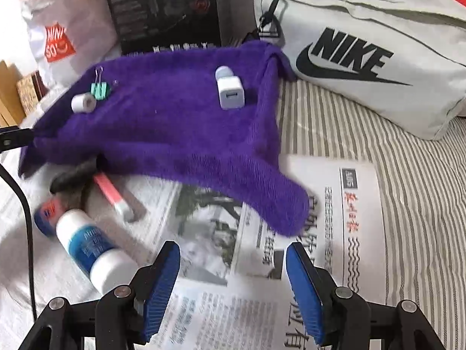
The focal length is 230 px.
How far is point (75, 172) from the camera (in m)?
0.20
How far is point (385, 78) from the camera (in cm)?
19.4
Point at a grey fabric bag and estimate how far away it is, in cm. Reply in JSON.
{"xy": [380, 43], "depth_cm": 17.3}
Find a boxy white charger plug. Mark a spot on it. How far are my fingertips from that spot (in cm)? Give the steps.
Where the fingertips would meet: at (235, 250), depth ~ 12.9 cm
Boxy white charger plug: at (231, 90), depth ~ 23.5 cm
Ahead = object depth - fingertip depth = 23.5 - 12.9 = 10.6 cm
Right of the fingertips ~ -0.3 cm
Down from the fingertips ~ -14.0 cm
Straight-line distance = sqrt(ahead**2 + right**2 + down**2) = sqrt(10.6**2 + (-0.3)**2 + (-14.0)**2) = 17.6 cm
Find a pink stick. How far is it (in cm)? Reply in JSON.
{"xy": [110, 191], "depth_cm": 18.7}
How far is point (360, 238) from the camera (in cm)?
15.3
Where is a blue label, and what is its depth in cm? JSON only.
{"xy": [94, 247], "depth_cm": 13.6}
